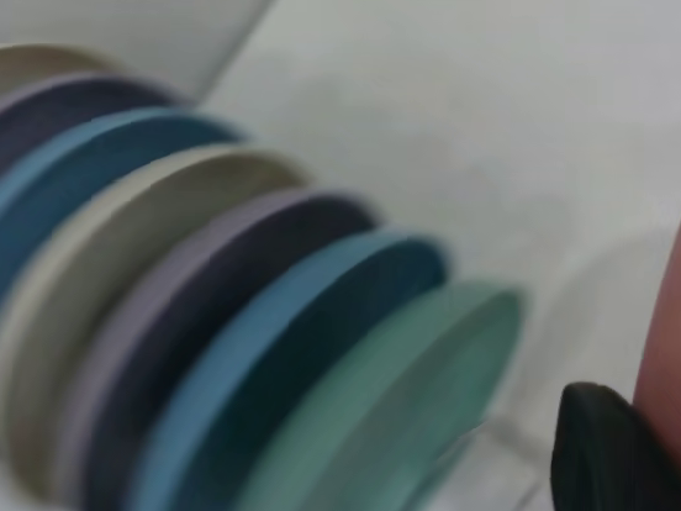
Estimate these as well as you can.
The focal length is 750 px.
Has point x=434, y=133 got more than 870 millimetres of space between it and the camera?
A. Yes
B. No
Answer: B
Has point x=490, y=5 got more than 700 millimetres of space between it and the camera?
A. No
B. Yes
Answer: A
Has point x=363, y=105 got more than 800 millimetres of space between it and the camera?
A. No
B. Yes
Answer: A
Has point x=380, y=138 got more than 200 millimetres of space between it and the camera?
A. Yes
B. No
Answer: A
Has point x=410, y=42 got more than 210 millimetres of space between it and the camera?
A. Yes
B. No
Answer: A
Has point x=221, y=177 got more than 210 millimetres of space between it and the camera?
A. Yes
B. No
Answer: A
